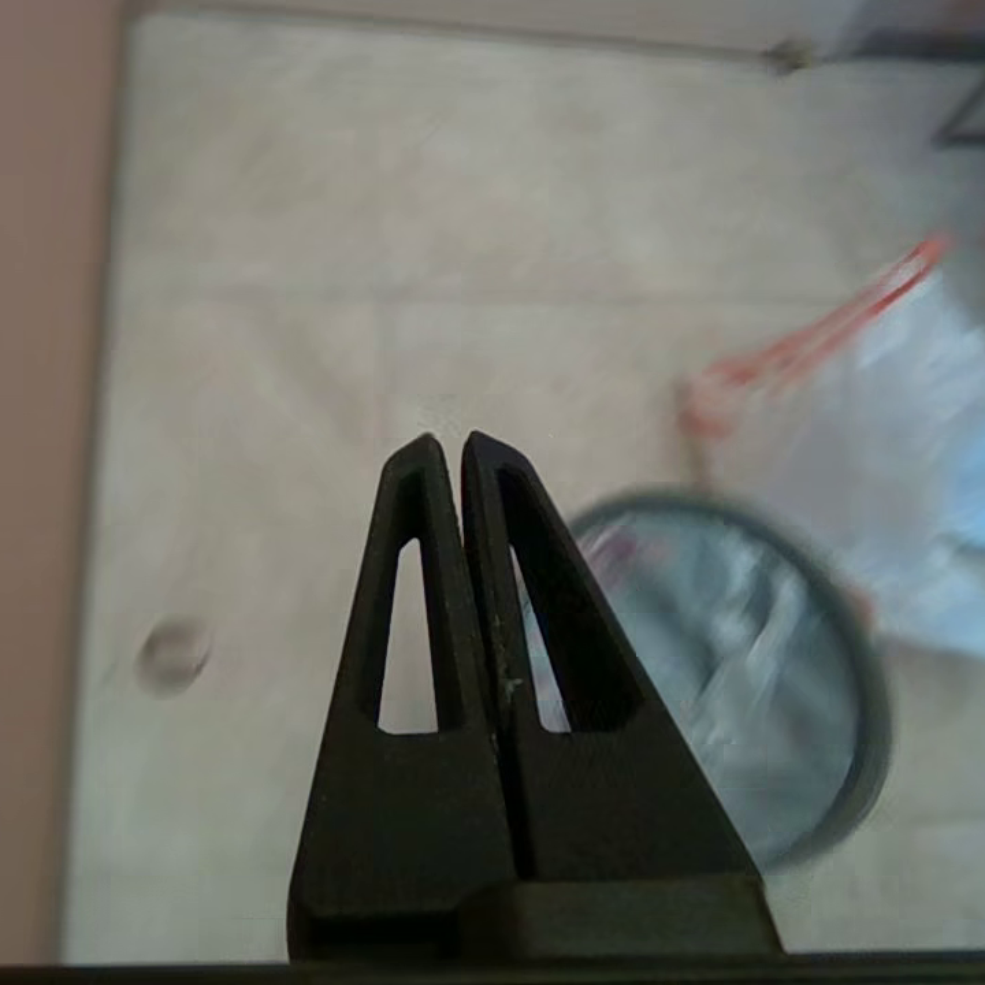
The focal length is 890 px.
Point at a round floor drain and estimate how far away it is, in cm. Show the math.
Position in the image: (175, 647)
Opposite edges: (154, 693), (192, 618)
Size in pixels = sqrt((192 - 154)^2 + (693 - 618)^2) = 84 px
Actual size ≈ 7.5 cm
Distance = focal length * actual size / size in pixels = 890 * 7.5 / 84 = 79.5 cm
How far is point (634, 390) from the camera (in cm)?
103.0
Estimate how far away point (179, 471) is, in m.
0.906
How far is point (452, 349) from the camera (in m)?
1.028
